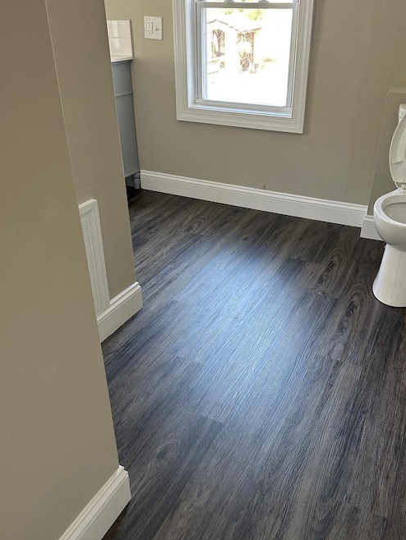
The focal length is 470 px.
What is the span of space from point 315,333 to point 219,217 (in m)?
1.36

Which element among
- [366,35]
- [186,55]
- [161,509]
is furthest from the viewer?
[186,55]

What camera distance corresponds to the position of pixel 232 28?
9.73 feet

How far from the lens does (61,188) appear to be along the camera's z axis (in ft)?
3.03

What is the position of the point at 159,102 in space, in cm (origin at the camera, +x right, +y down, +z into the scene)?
(-30, -118, 332)

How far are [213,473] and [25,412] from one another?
741 mm

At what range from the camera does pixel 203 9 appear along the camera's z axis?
2983mm

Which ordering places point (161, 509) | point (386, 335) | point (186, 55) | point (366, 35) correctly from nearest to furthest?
point (161, 509), point (386, 335), point (366, 35), point (186, 55)

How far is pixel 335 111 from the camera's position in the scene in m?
2.80

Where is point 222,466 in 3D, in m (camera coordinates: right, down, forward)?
(0.06, 0.64, 1.52)

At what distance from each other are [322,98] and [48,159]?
7.64 feet

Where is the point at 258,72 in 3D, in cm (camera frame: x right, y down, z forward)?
(36, -128, 300)

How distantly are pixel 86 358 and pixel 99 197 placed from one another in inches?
36.2

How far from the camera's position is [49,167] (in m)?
0.89

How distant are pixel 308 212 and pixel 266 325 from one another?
1268mm

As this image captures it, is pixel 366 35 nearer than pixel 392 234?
No

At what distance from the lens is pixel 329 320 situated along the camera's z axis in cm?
219

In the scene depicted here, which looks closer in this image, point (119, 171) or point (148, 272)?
point (119, 171)

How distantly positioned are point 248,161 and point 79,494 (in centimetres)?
248

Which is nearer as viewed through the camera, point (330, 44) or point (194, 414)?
point (194, 414)

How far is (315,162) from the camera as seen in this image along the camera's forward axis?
3.00m

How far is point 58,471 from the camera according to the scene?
3.68 ft

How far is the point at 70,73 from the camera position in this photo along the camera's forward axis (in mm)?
1595
